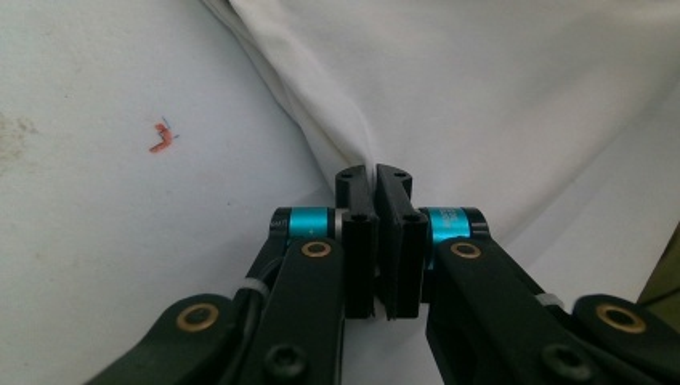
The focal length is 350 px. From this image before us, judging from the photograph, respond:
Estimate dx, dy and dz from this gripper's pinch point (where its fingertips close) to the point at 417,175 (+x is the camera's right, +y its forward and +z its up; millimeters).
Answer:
(17, 8, 13)

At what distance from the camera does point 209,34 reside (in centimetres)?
14.0

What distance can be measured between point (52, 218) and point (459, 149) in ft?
0.439

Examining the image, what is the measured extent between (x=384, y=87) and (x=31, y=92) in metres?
0.119

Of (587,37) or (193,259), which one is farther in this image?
(587,37)

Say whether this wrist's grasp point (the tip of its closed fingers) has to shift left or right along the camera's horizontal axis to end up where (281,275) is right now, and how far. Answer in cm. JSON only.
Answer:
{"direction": "left", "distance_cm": 2.1}

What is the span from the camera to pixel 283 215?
0.280 ft

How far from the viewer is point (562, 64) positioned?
0.615ft

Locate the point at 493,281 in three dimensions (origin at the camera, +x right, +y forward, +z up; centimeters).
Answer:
(2.8, 6.3, -1.6)

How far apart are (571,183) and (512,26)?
9.4 cm

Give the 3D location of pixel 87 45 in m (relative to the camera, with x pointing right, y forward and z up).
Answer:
(-0.090, 0.123, 0.052)

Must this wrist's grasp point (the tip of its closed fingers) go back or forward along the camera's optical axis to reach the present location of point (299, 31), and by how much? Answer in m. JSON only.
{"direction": "forward", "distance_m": 0.022}

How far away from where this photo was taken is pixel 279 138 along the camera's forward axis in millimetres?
124

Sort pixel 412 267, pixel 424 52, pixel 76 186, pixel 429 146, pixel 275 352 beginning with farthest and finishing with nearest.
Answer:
pixel 424 52, pixel 429 146, pixel 76 186, pixel 412 267, pixel 275 352

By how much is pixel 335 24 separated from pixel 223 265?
0.105m

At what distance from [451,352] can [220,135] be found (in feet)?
0.315

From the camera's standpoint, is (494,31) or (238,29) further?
(494,31)

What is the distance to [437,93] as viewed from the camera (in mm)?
149

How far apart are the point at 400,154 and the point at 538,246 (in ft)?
0.210

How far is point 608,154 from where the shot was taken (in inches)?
6.72

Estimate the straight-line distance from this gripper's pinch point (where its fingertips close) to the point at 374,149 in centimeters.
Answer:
2.3

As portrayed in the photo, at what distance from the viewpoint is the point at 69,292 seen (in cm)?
8.8

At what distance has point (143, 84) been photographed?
0.398ft

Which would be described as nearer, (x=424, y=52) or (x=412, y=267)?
(x=412, y=267)

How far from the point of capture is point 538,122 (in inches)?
6.46

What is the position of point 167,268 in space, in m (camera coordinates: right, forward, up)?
(-0.048, 0.096, -0.021)

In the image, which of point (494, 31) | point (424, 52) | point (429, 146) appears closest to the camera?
point (429, 146)
